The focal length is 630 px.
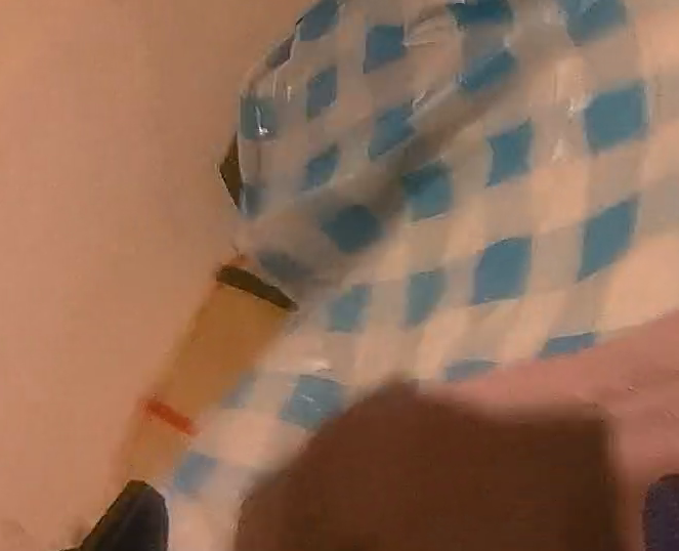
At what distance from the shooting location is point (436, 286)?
1.845ft

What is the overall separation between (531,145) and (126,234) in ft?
2.092

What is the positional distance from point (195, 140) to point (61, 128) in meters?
0.223

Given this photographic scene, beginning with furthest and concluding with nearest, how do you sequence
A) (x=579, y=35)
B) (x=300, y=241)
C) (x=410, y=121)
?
(x=300, y=241), (x=410, y=121), (x=579, y=35)

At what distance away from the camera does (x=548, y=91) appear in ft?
1.604

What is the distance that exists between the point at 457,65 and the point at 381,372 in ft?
0.981

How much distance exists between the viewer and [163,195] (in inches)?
36.94

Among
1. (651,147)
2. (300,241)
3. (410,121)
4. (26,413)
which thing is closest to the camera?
(651,147)

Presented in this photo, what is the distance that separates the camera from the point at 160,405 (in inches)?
31.05

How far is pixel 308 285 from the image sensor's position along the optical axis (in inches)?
28.84

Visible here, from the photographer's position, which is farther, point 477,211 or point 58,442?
point 58,442

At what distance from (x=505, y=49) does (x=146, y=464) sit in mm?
644

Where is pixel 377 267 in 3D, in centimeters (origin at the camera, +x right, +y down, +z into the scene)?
(4.0, -0.8, 65.9)

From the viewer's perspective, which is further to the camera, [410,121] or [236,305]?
[236,305]

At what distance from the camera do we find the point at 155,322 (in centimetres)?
89.3

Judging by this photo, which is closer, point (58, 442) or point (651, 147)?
point (651, 147)

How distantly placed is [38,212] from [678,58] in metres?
0.865

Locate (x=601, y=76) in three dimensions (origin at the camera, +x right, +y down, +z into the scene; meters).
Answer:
(0.204, -0.161, 0.448)

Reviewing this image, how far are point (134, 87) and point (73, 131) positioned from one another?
0.124 metres

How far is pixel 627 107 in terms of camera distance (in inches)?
16.61

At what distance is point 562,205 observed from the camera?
0.446 metres

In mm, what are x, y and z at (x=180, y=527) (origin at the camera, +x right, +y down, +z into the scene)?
(-165, 252, 583)

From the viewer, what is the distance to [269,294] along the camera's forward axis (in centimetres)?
84.2
